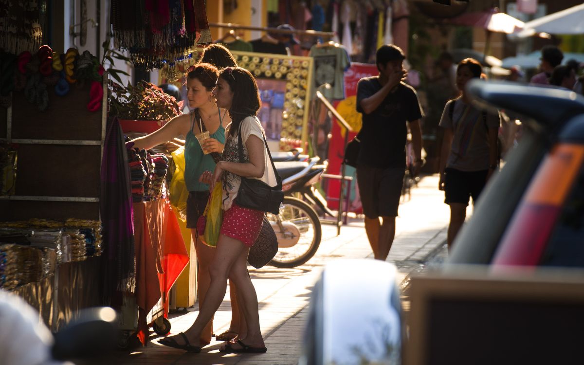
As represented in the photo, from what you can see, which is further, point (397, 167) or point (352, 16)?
point (352, 16)

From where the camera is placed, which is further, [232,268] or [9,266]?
[232,268]

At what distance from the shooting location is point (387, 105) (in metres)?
15.7

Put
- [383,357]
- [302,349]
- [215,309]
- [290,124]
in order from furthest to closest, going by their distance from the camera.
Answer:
1. [290,124]
2. [215,309]
3. [302,349]
4. [383,357]

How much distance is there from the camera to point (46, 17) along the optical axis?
15.3 metres

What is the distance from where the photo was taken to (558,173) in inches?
164

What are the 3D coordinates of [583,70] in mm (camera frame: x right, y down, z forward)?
(7619, -2917, 43720)

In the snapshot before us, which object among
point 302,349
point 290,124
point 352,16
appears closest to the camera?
point 302,349

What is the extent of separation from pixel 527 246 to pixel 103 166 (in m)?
6.76

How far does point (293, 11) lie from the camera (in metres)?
35.4

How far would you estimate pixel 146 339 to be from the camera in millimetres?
11358

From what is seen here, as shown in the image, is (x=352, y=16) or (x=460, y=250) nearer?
(x=460, y=250)

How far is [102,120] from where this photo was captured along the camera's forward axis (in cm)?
1084

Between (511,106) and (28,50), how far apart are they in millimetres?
7250

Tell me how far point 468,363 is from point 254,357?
7.00m

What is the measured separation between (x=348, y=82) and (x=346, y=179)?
12.0 feet

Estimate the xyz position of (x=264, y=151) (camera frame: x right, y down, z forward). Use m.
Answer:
(-0.18, -0.20, 10.85)

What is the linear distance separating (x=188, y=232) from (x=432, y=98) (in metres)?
33.6

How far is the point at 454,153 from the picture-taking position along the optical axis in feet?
51.7

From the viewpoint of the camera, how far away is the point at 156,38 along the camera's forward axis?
12.5m

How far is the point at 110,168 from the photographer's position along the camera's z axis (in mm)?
10616

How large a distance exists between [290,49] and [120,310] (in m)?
21.7

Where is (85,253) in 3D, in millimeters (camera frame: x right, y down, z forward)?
(-1268, 436, 10303)
